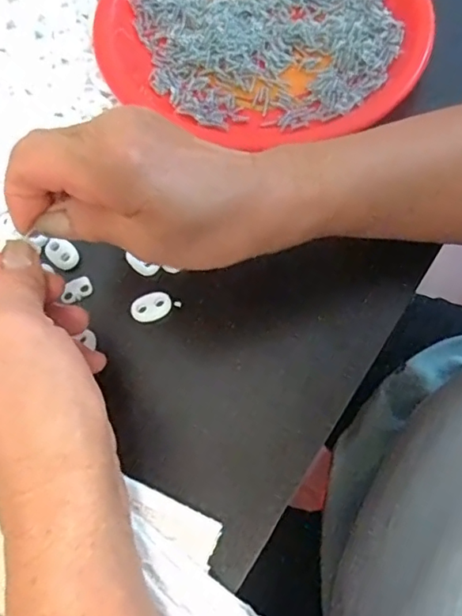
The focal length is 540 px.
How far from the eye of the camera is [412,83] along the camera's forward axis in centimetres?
32.5

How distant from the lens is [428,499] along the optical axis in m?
0.295

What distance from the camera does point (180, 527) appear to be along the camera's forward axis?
0.890 ft

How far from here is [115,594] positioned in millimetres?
208

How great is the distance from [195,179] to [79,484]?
12.6 cm

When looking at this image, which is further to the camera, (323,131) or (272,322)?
(272,322)

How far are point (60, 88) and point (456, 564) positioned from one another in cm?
35.9

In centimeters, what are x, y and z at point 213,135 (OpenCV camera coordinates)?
(-1.1, -11.4, 34.9)

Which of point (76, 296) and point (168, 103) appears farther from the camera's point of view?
point (168, 103)

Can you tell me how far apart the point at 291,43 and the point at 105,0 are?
137 millimetres

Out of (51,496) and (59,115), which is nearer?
(51,496)

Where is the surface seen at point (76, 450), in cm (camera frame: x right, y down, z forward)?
(-5.5, 5.0, 20.4)

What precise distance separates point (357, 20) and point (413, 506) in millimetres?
324

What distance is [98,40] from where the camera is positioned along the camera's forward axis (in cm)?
36.7

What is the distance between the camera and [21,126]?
35.5 cm

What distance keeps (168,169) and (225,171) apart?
0.030m

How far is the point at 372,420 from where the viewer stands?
17.47 inches

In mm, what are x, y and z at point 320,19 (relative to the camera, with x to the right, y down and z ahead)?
(66, -212, 375)

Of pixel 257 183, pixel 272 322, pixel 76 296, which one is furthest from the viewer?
pixel 272 322

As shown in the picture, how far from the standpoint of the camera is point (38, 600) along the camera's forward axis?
197mm

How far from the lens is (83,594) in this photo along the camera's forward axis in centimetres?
19.9

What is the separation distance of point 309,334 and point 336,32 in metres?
0.235

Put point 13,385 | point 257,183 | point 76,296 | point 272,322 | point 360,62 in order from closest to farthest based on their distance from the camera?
point 13,385 < point 257,183 < point 76,296 < point 360,62 < point 272,322
